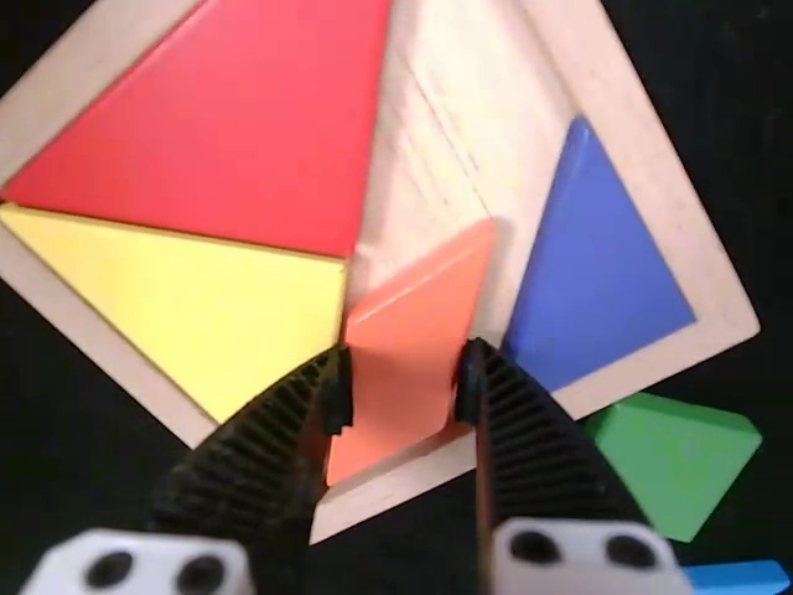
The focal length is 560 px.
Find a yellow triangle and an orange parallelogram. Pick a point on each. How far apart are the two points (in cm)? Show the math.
Yellow triangle: pixel (205, 304), depth ≈ 11.6 cm
Orange parallelogram: pixel (415, 322), depth ≈ 11.7 cm
Difference across the image ≈ 4.4 cm
Depth difference = 11.7 - 11.6 = 0.1 cm
Distance = sqrt(difference across the image^2 + depth difference^2) = sqrt(4.4^2 + 0.1^2) = 4.4 cm
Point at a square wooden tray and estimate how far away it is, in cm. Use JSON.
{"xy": [657, 186], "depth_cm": 10.3}
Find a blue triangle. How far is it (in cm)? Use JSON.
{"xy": [601, 260], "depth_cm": 10.9}
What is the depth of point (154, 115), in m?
0.099
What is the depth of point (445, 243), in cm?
11.2
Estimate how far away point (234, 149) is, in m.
0.101
